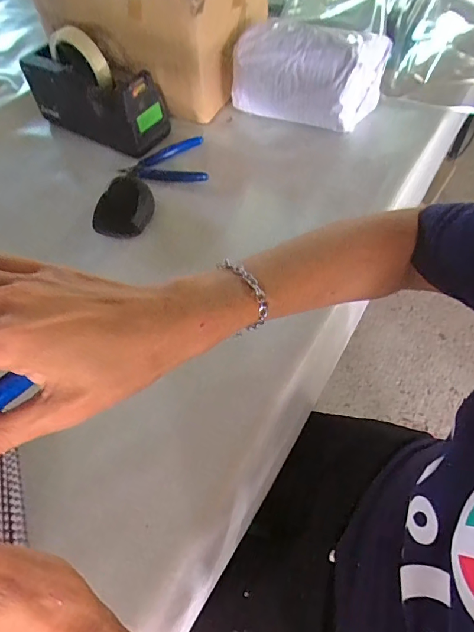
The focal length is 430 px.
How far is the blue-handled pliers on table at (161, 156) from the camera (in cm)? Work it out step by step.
Edge pixels: (120, 173), (203, 138)
Physical size ≈ 12.4 cm
Apparent size = √((203 - 120)² + (173 - 138)²) = 90 px
Distance from the camera = focal length · physical size / apparent size = 430 · 12.4 / 90 = 59.2 cm
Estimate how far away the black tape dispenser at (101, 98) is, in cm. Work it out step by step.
Edge pixels: (26, 54), (162, 141)
Physical size ≈ 22.7 cm
Apparent size = √((162 - 26)² + (141 - 54)²) = 161 px
Distance from the camera = focal length · physical size / apparent size = 430 · 22.7 / 161 = 60.6 cm
